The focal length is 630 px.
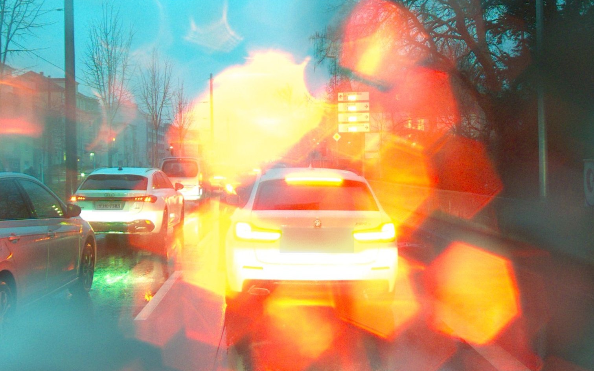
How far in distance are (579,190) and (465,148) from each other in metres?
5.73

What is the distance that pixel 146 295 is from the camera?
1181 centimetres

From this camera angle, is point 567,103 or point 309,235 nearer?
point 309,235

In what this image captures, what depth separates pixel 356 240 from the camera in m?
6.18

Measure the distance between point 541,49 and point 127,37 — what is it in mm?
14679

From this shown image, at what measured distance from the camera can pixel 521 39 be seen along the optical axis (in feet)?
50.7

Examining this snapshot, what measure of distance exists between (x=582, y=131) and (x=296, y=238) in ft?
34.2

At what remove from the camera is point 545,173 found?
40.6ft

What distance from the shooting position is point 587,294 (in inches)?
302

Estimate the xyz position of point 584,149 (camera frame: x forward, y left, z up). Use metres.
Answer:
(13.65, -6.12, 0.73)

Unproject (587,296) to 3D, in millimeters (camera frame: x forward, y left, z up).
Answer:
(7626, -3434, -1255)

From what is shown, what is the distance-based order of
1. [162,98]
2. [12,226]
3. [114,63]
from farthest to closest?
[162,98]
[114,63]
[12,226]

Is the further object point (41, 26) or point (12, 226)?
point (41, 26)

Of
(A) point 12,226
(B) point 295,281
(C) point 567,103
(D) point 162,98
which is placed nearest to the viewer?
(A) point 12,226

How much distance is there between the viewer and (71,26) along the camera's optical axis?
18611 mm

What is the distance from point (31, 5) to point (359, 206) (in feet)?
35.6

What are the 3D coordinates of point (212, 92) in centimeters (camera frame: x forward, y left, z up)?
(6061, 811, 854)

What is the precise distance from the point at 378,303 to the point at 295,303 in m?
0.80

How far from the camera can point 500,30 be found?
48.5ft

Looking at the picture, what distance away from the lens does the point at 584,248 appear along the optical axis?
9608 millimetres

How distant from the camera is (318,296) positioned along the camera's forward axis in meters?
6.10

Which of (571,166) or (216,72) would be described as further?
(216,72)

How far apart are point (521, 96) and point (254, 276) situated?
11.4 m
